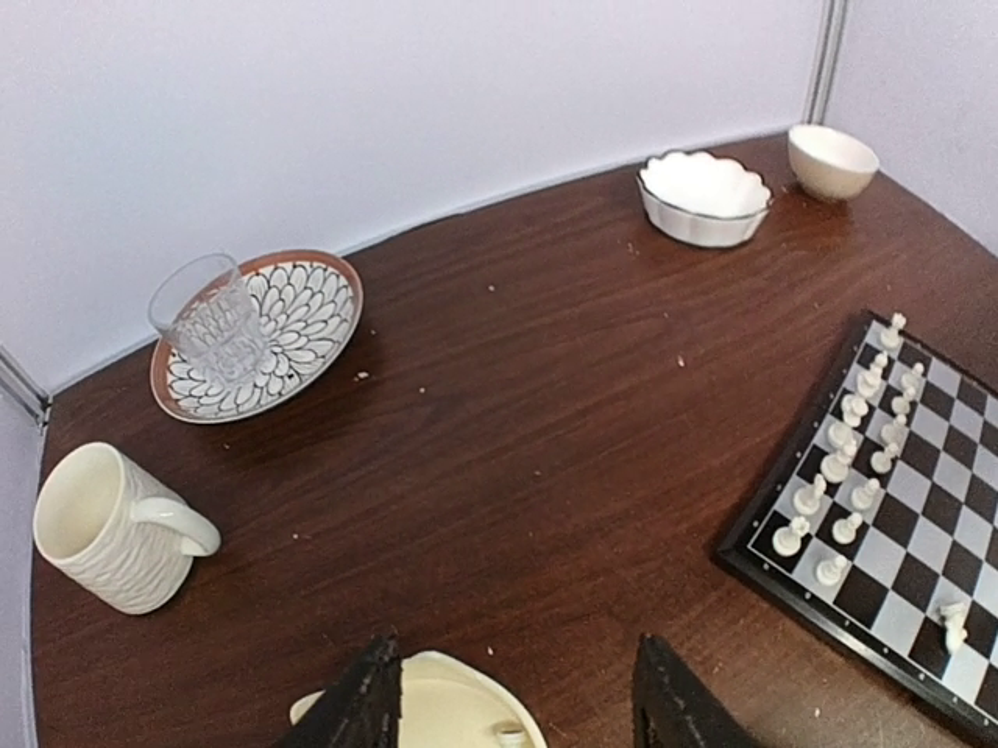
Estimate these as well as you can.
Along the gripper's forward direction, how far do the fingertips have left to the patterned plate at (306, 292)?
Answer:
Approx. 39.7 cm
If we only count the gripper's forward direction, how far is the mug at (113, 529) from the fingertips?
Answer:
Approx. 12.4 cm
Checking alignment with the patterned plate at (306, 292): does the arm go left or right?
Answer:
Left
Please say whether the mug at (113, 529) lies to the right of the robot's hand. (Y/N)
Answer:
N
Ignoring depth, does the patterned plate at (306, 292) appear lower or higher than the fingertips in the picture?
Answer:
Higher
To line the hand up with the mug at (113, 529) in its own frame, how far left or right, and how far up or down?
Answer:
Left 24.4 cm / down 9.1 cm
